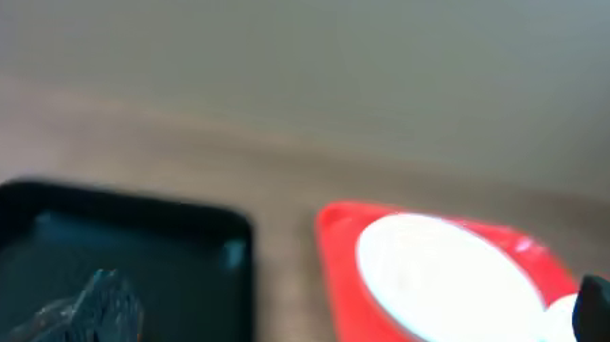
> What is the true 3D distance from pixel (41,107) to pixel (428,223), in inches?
17.0 in
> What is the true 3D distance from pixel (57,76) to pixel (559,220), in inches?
27.5 in
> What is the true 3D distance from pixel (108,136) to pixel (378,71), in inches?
13.4 in
